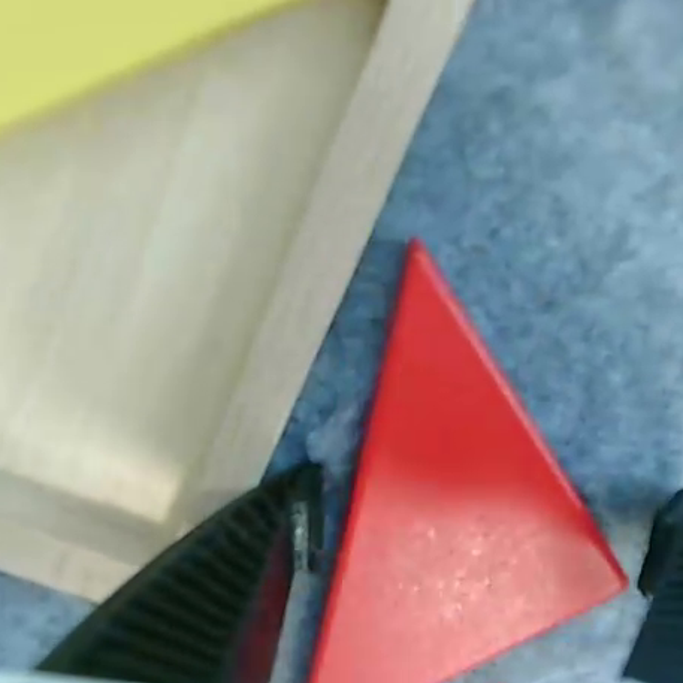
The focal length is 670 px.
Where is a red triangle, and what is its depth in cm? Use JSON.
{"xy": [473, 549], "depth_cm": 11.2}
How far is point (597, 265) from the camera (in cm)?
10.6
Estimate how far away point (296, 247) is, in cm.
10.0
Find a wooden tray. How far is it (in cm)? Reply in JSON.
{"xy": [105, 290], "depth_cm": 10.6}
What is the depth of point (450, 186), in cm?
10.2
